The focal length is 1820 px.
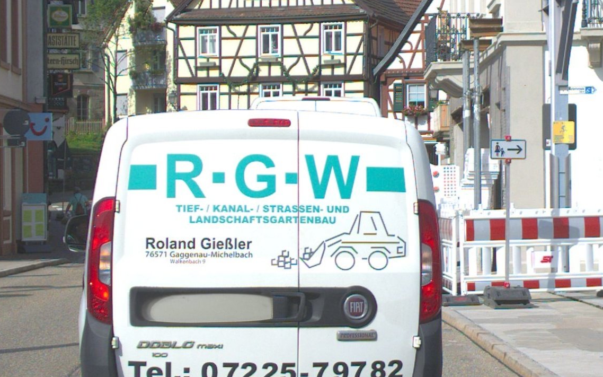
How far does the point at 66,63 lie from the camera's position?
47.2 m

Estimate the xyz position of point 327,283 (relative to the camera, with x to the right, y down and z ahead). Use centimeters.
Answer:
(12, 44, 835)

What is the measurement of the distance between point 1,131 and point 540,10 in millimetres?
12444

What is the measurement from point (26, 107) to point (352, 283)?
107ft

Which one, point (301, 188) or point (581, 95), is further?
point (581, 95)

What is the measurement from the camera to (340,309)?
329 inches

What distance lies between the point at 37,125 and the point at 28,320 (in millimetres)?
20090

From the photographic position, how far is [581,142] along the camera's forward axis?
23.3 meters

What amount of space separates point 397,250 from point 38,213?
124 ft

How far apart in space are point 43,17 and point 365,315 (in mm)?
38910

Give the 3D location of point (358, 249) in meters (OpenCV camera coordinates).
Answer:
(0.26, 0.28, 8.37)

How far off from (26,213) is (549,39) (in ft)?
63.0

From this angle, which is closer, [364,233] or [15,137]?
[364,233]

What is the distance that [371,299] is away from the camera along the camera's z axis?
834 centimetres

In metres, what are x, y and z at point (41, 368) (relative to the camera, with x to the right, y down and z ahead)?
(-2.11, 1.45, 14.83)

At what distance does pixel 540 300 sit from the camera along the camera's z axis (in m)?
21.0

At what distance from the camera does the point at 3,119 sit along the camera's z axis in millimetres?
39565

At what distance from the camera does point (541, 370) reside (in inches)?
540

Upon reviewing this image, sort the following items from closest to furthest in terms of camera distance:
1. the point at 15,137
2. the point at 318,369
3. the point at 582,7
the point at 318,369 → the point at 582,7 → the point at 15,137

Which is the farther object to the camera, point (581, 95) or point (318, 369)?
point (581, 95)

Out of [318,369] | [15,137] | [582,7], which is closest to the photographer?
[318,369]

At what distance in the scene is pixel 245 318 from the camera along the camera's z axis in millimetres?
8550

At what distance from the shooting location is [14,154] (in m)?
40.2
